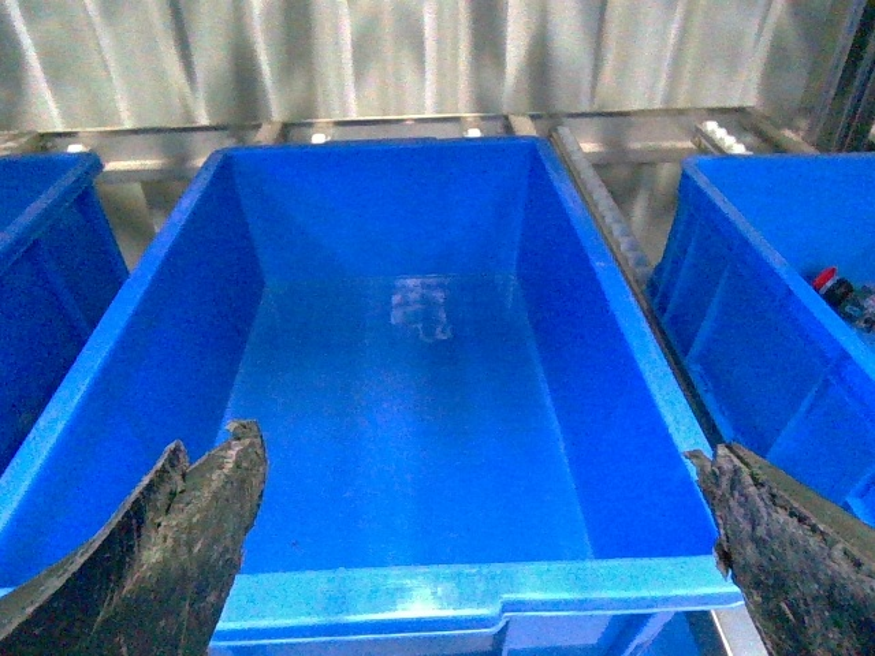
Operator: Under 6 cm from my fingertips to the empty box @ column 451, row 592? Yes or no?
Robot: No.
